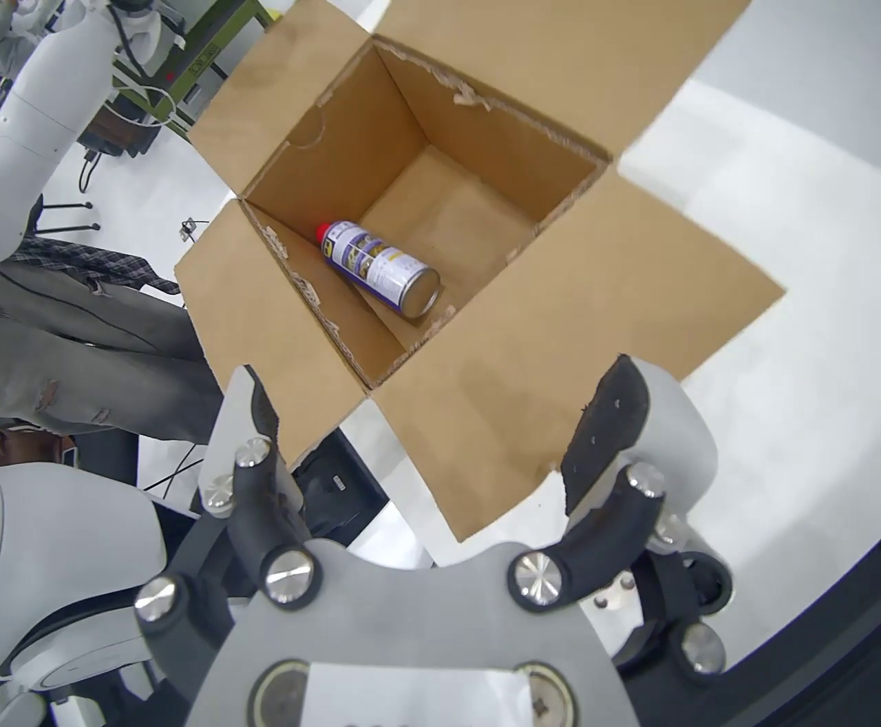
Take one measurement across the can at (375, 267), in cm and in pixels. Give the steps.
Real size ≈ 5.8 cm
Opposite edges: (363, 287), (389, 246)
Apparent size = √((389 − 363)² + (287 − 246)²) = 49 px
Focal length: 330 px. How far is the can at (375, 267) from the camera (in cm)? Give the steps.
Depth = focal length × real size ÷ apparent size = 330 × 5.8 ÷ 49 = 39.1 cm
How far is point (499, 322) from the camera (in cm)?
21.9
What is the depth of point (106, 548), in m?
0.360
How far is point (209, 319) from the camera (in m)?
0.335
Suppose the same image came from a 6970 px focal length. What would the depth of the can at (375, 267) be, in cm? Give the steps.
Depth = focal length × real size ÷ apparent size = 6970 × 5.8 ÷ 49 = 825.0 cm
